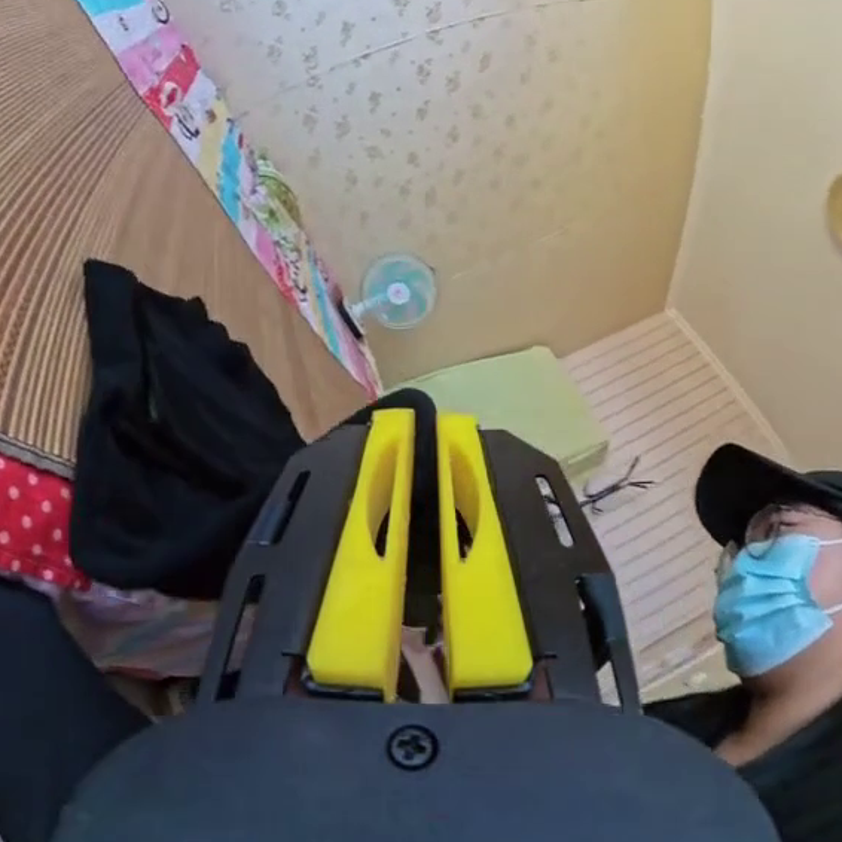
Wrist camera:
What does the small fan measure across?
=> 0.36 m or so.
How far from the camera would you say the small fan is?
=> The camera is 1.91 m from the small fan.
